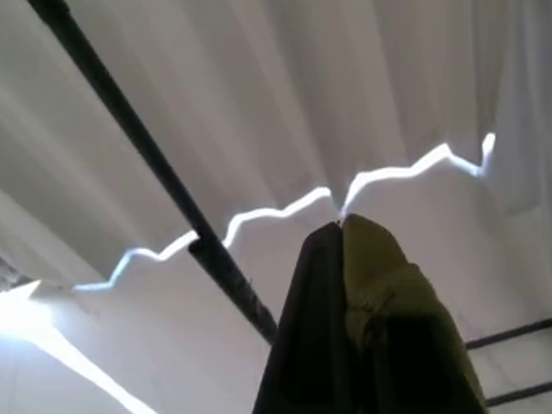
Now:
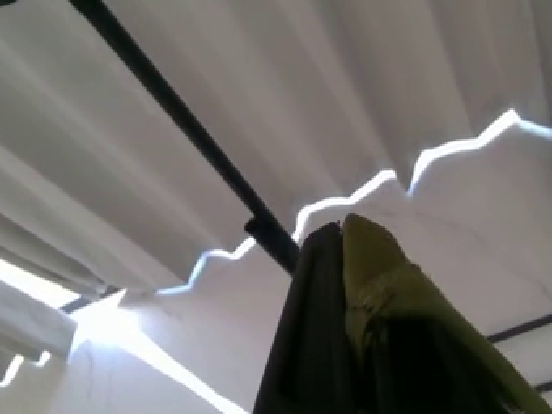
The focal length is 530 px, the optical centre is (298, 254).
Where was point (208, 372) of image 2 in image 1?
[122, 375]
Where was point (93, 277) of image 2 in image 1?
[4, 266]
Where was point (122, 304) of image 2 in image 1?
[34, 297]
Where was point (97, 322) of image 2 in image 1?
[4, 313]
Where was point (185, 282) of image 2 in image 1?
[106, 279]
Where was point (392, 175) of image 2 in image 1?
[327, 193]
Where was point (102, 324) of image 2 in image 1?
[10, 315]
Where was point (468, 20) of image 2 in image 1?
[413, 56]
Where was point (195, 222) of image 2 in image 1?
[123, 220]
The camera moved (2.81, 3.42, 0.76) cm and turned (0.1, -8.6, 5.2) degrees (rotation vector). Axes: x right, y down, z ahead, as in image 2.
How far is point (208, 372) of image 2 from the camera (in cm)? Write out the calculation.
Match in image 1: (122, 375)
Lens distortion: small
With the camera's turn undone = (122, 375) rotated by (-0.1, 8.6, -5.2) degrees = (218, 383)
Parallax in y = 383 - 372 = 11 px
Pixels from centre = 383 - 254 = 129 px
Depth = (focal length * move down - pixels from centre * move ahead) / parallax = (530 * 3.42 - 129 * 0.76) / 11 = (1812.6 - 98.04) / 11 = 1714.56 / 11 = 155.9 cm
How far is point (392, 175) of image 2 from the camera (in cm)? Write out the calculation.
Match in image 1: (327, 193)
Lens distortion: small
With the camera's turn undone = (327, 193) rotated by (-0.1, 8.6, -5.2) degrees = (402, 187)
Parallax in y = 187 - 175 = 12 px
Pixels from centre = 187 - 254 = -67 px
Depth = (focal length * move down - pixels from centre * move ahead) / parallax = (530 * 3.42 - (-67) * 0.76) / 12 = (1812.6 - (-50.92)) / 12 = 1863.52 / 12 = 155.3 cm
